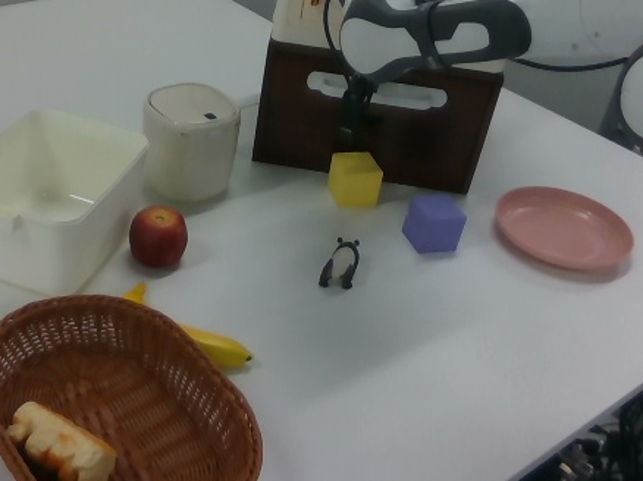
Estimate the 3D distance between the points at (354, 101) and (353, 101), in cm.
0.2
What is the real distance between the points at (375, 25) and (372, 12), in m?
0.016
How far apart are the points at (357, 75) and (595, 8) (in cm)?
44.3
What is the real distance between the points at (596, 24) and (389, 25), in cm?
22.6
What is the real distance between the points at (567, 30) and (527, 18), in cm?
3.7
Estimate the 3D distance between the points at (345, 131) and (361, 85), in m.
0.084
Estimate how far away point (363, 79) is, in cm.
119.8
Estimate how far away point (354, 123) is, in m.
1.217
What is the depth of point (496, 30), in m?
0.843
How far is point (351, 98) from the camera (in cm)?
119.2
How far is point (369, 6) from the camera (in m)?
0.979
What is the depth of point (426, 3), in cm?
98.3
